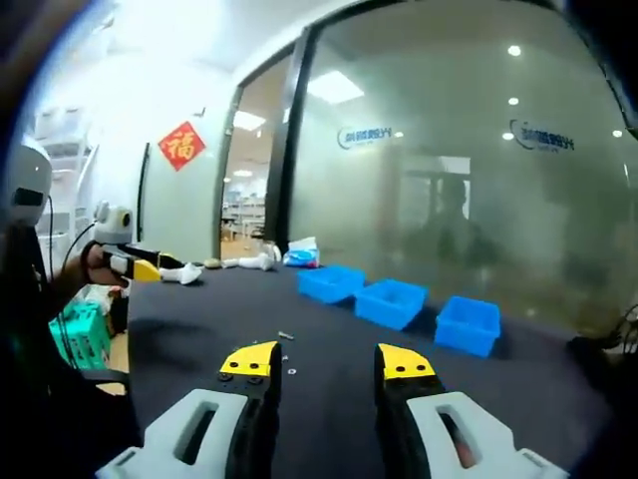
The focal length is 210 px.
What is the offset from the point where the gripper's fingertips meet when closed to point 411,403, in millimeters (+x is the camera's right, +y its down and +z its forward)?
(16, -3, -76)

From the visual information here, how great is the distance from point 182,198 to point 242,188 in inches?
21.80

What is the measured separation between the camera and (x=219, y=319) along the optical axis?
0.33 metres

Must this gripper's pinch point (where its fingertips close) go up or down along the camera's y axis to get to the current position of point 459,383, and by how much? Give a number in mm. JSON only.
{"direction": "down", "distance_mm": 132}

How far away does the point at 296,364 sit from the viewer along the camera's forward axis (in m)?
0.25

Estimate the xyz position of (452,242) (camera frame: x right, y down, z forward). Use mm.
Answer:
(352, -9, 536)

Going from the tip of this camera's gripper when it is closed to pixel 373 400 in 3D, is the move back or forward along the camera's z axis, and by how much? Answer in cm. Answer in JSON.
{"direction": "forward", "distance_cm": 6.4}

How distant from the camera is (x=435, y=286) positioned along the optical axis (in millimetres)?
575

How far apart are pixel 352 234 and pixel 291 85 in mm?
903

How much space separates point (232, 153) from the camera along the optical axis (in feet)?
5.23

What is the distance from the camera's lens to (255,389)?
2.45 inches

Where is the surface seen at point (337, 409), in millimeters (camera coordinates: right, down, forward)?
(8, 175, 177)

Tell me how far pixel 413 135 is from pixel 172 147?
1722mm

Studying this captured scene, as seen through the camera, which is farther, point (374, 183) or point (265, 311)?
point (374, 183)

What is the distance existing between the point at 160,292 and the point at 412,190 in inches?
29.72

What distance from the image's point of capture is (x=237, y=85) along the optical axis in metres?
1.44

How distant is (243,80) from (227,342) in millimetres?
2128

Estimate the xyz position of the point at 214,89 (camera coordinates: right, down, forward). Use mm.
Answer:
(-1047, -1429, 1313)

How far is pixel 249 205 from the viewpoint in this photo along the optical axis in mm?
1794

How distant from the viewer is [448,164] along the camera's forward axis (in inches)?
20.60

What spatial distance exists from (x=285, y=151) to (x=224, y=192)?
0.98 metres

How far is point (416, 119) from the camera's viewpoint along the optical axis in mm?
569

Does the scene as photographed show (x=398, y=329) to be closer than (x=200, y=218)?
Yes

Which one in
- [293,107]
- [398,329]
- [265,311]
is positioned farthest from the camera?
[293,107]

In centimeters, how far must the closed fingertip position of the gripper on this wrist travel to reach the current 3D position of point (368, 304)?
28.9

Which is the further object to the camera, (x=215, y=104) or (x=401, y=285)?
(x=215, y=104)

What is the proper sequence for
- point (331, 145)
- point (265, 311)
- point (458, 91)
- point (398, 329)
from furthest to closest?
point (331, 145), point (458, 91), point (265, 311), point (398, 329)
